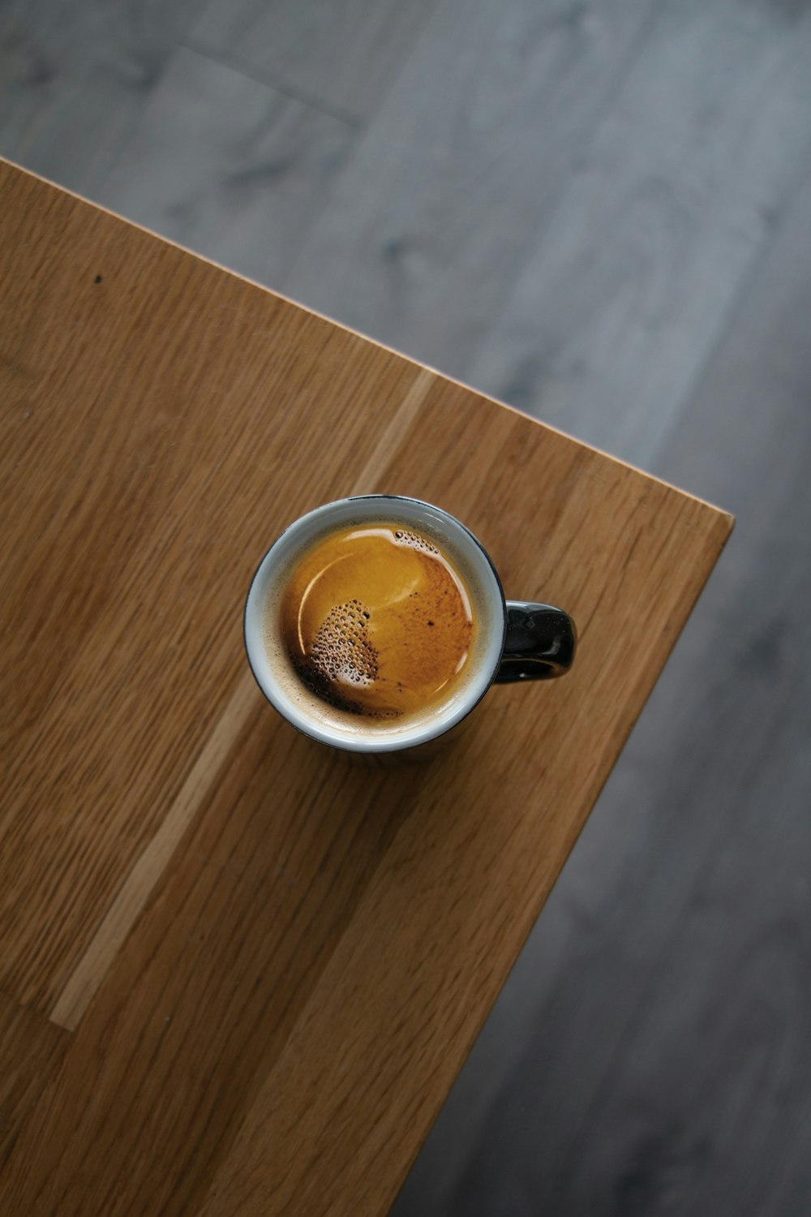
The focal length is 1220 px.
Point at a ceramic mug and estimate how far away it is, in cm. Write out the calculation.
Location: (487, 657)
Edge pixels: (245, 623), (575, 635)
Apparent size = √((575 - 245)² + (635 - 623)²) = 330 px
True size ≈ 9.0 cm
Depth = focal length · true size / apparent size = 1220 · 9.0 / 330 = 33.3 cm
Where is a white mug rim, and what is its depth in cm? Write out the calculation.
Location: (422, 725)
Edge pixels: (247, 650), (504, 606)
Apparent size = √((504 - 247)² + (650 - 606)²) = 261 px
True size ≈ 7.0 cm
Depth = focal length · true size / apparent size = 1220 · 7.0 / 261 = 32.7 cm
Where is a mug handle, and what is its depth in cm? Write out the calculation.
Location: (536, 642)
Edge pixels: (509, 683), (552, 608)
Apparent size = √((552 - 509)² + (683 - 608)²) = 86 px
True size ≈ 2.3 cm
Depth = focal length · true size / apparent size = 1220 · 2.3 / 86 = 32.6 cm
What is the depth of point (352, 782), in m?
0.376
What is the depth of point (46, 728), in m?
0.380
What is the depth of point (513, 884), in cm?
37.5
